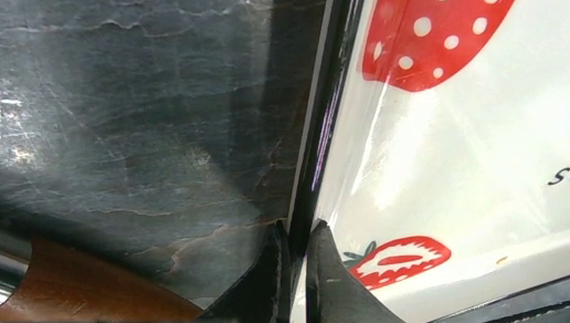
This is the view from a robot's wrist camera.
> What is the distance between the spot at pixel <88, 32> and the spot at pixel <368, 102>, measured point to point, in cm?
around 7 cm
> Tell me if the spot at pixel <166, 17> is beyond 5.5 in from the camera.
no
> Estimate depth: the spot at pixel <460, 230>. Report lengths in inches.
around 8 in
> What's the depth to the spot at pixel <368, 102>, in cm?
around 12 cm
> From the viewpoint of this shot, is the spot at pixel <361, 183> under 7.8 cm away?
no
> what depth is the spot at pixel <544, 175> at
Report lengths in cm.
around 19 cm
